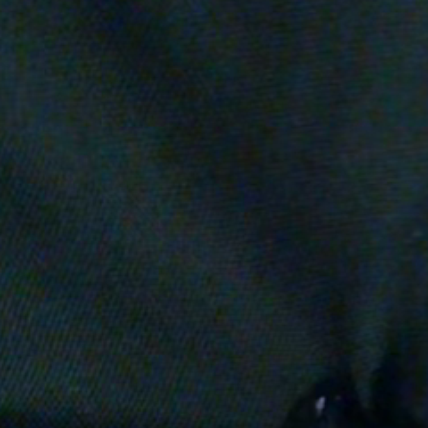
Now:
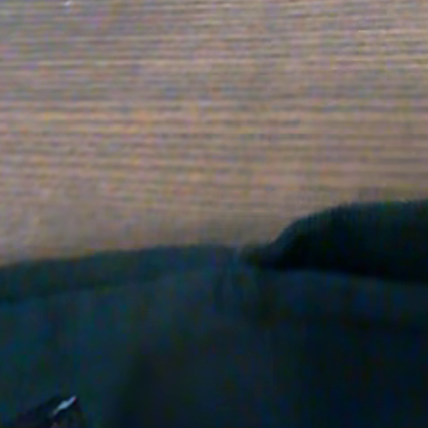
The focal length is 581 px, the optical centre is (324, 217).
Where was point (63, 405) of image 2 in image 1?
on the gripper
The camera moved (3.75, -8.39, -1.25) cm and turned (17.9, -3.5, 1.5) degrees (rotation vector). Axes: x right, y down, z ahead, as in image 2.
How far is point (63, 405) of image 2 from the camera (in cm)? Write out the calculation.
Same point in image 1: it moves with the camera, so can't triangulate
Depth by eye: about 8.9 cm
